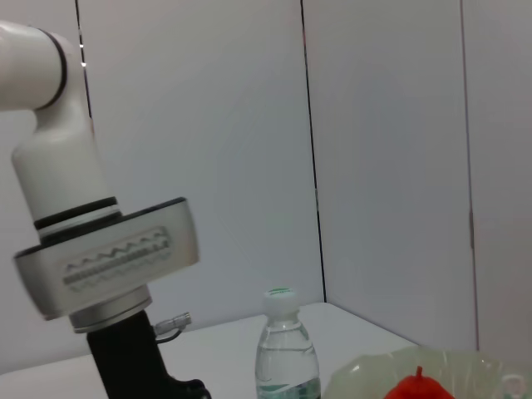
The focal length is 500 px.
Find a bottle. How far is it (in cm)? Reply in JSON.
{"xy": [287, 370], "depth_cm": 45.2}
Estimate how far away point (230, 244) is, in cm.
94.2
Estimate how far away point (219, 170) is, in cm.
92.6
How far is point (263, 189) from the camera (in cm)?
95.8
